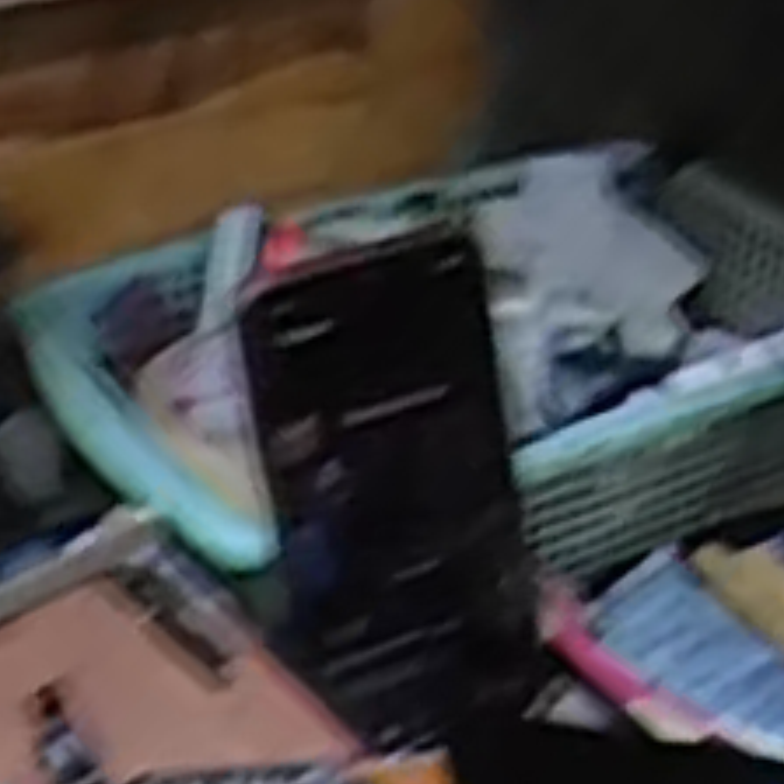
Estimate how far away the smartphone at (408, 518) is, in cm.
54.7
